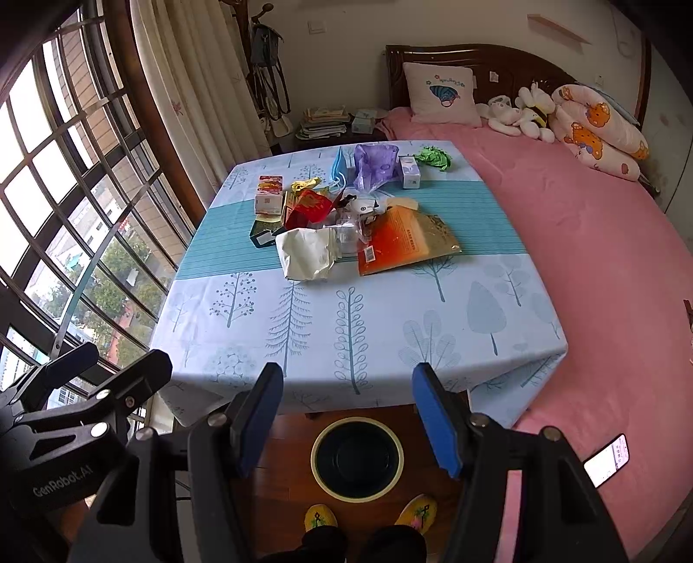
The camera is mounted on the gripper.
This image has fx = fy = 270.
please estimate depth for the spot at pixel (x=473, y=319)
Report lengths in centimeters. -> approximately 32.5 cm
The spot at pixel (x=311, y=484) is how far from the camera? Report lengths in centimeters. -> approximately 75.7 cm
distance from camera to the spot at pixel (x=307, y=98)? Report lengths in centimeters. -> approximately 121.1 cm
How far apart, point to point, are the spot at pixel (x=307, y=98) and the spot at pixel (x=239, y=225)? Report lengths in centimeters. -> approximately 122.6 cm
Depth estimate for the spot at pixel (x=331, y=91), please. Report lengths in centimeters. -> approximately 118.9 cm
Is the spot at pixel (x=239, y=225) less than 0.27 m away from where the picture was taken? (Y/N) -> N
